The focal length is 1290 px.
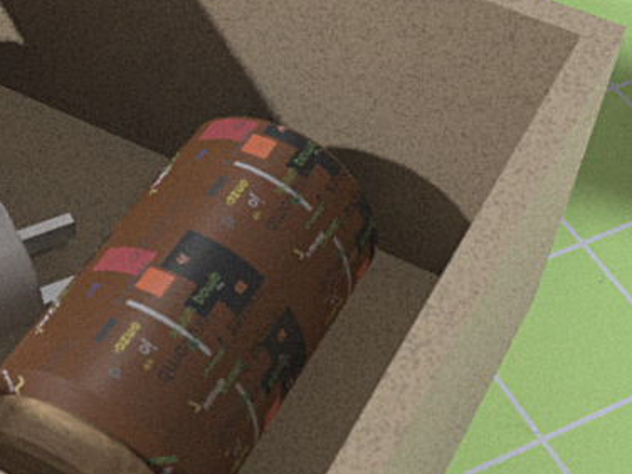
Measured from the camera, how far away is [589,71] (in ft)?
1.097

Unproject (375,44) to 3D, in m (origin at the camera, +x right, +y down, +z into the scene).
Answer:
(0.017, -0.056, 0.379)

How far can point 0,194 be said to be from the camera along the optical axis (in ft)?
1.464

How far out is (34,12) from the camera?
1.449ft

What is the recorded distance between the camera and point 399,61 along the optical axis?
379 mm

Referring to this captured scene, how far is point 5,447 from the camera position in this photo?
0.314m

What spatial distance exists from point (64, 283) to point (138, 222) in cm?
6.3

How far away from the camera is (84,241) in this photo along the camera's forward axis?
436 millimetres

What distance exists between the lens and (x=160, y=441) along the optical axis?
1.043 feet

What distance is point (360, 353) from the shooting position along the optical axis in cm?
41.5

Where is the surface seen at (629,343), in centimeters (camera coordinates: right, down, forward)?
(10.2, 3.5, 43.0)

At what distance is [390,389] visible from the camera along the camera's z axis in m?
0.268

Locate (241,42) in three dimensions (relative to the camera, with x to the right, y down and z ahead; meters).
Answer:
(-0.023, -0.061, 0.405)
